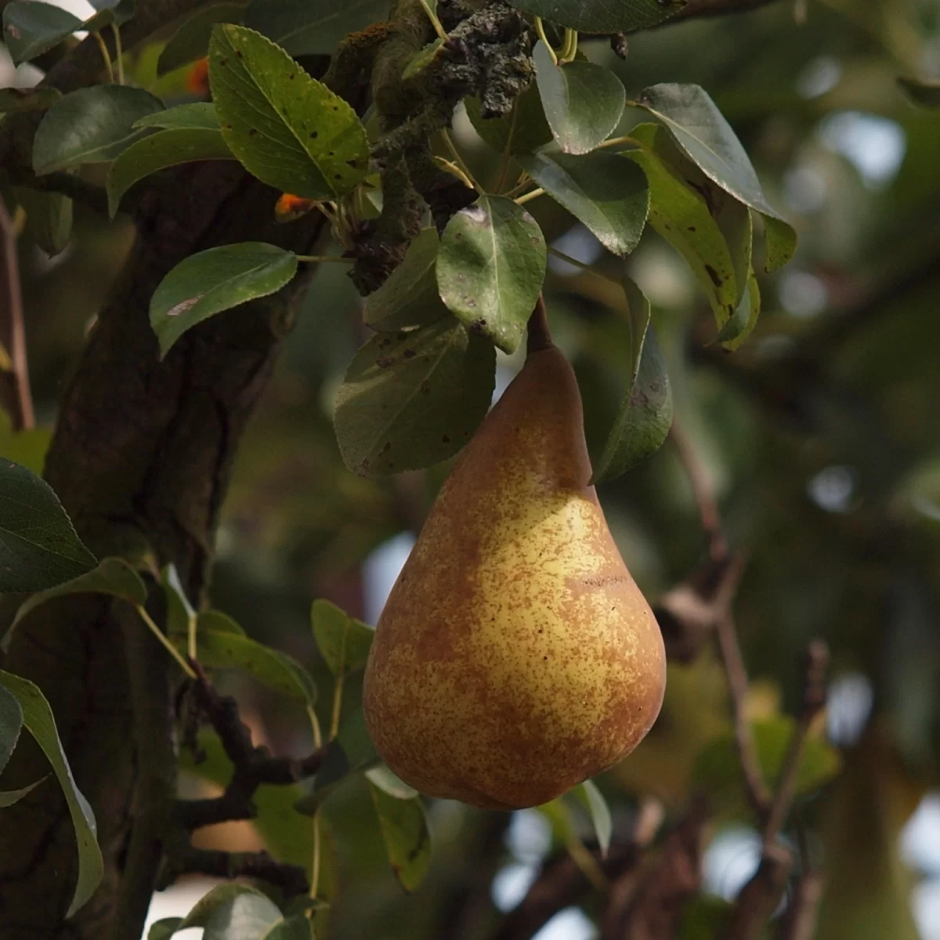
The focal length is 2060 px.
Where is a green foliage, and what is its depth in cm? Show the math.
Location: (283, 117)
Edge pixels: (212, 29), (349, 191)
Size in pixels = √((349 − 212)² + (191 − 29)²) = 212 px
Real size ≈ 4.9 cm
Distance = focal length × real size / size in pixels = 2060 × 4.9 / 212 = 47.6 cm
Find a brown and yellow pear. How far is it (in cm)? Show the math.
Location: (513, 616)
Edge pixels: (494, 804), (540, 309)
Size in pixels = √((540 − 494)² + (804 − 309)²) = 497 px
Real size ≈ 11.6 cm
Distance = focal length × real size / size in pixels = 2060 × 11.6 / 497 = 48.1 cm
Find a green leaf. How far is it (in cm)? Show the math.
Location: (638, 398)
Edge pixels: (629, 469), (642, 292)
Size in pixels = √((642 − 629)² + (469 − 292)²) = 177 px
Real size ≈ 4.1 cm
Distance = focal length × real size / size in pixels = 2060 × 4.1 / 177 = 47.7 cm
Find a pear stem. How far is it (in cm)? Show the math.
Location: (539, 330)
Edge pixels: (537, 352), (540, 294)
Size in pixels = √((540 − 537)² + (352 − 294)²) = 58 px
Real size ≈ 1.5 cm
Distance = focal length × real size / size in pixels = 2060 × 1.5 / 58 = 53.3 cm
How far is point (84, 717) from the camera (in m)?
0.598
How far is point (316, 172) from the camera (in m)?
0.487
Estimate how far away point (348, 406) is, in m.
0.519
